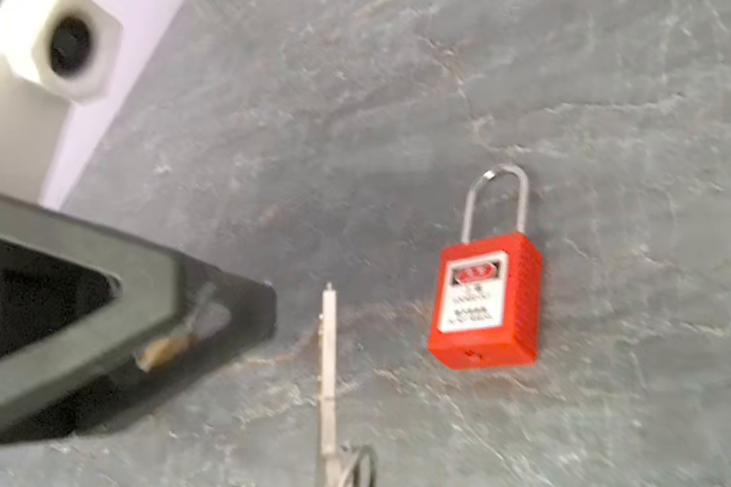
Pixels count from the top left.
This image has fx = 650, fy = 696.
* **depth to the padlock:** 251 millimeters.
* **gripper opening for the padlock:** 40 millimeters.
